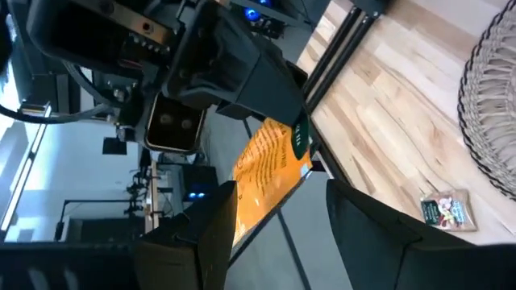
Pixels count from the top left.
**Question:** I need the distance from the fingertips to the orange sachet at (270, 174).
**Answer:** 1.4cm

